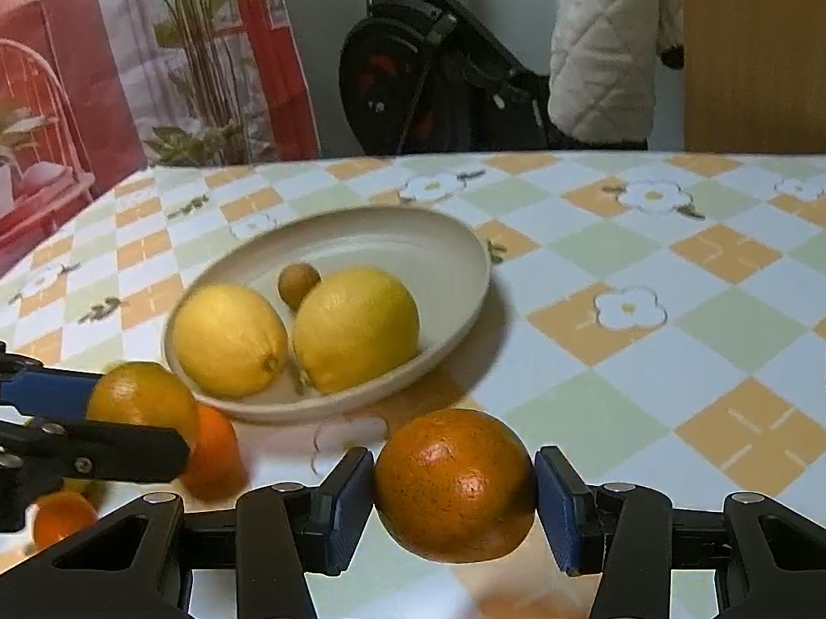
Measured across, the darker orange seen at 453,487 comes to 1.4in.
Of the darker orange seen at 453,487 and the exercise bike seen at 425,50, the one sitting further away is the exercise bike.
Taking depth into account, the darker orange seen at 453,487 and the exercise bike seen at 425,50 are 49.0in apart.
